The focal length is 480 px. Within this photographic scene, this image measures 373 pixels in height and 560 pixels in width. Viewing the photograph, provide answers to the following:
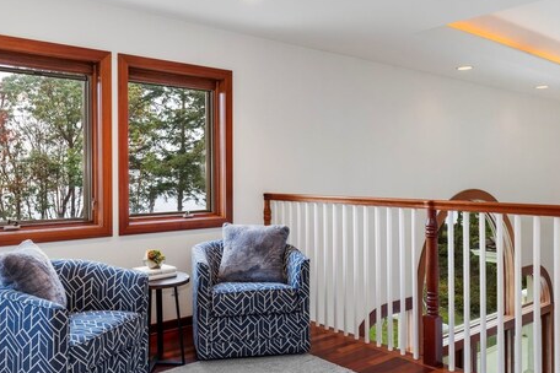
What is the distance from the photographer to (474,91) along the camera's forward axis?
6577 mm

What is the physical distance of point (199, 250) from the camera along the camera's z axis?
11.2 ft

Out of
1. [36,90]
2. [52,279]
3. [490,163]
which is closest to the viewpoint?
[52,279]

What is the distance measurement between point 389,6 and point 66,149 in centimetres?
254

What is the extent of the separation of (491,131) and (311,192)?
351cm

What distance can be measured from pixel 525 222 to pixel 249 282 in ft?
18.6

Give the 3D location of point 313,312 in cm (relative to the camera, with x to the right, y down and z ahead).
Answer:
(27, 105, 408)

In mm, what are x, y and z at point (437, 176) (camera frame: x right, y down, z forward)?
(1944, -133, 6146)

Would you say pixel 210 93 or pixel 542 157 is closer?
pixel 210 93

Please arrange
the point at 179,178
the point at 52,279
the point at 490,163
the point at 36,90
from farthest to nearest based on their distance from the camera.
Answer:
the point at 490,163 → the point at 179,178 → the point at 36,90 → the point at 52,279

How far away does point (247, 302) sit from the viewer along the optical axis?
10.2 ft

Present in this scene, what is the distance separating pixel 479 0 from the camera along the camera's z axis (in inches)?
136

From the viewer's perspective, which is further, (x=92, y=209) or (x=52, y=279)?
(x=92, y=209)

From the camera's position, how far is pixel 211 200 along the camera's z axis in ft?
13.6

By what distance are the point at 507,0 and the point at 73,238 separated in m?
3.45

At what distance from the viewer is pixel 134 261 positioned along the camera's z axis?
355cm

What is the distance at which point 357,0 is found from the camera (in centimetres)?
340

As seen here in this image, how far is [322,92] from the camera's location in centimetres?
483

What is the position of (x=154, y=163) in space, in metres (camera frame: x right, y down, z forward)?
(-1.01, -0.18, 3.78)

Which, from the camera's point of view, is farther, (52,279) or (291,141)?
(291,141)

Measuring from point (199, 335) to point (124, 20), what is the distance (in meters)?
2.30

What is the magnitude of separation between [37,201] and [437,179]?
15.3 feet

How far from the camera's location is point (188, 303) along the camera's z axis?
386 cm
